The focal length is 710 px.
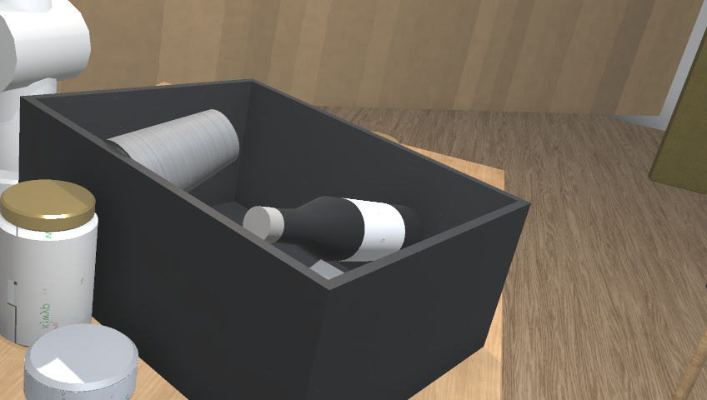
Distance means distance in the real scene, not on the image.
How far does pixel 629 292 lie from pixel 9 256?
2.222 m

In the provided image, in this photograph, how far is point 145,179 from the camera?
1.858 ft

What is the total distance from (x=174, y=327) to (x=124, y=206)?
0.110 metres

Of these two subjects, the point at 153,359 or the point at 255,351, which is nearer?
the point at 255,351

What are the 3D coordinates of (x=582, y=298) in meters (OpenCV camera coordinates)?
(0.744, 0.321, 2.296)

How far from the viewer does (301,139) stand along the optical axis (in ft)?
2.790

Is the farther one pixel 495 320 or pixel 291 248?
pixel 291 248

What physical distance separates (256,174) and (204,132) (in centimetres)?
27.0

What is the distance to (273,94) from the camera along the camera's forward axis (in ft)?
2.842

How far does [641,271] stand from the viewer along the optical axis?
2.597 meters

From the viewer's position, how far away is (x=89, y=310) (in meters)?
0.628

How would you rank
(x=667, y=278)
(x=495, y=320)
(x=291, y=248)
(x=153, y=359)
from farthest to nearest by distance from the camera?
(x=667, y=278)
(x=291, y=248)
(x=495, y=320)
(x=153, y=359)

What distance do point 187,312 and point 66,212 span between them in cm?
12.7

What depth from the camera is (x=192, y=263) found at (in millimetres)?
548

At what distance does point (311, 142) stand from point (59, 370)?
1.321 ft

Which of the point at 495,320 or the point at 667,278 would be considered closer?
the point at 495,320

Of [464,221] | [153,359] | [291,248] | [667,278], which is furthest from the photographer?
[667,278]

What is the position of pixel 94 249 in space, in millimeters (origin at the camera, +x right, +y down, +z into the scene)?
(-223, 43, 607)

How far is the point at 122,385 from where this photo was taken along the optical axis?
1.806ft

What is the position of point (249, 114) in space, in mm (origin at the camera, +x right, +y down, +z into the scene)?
(-132, -109, 899)

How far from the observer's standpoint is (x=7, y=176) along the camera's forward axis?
2.662 ft

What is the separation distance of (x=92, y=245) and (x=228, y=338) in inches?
6.12

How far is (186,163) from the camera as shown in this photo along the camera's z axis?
2.046 feet
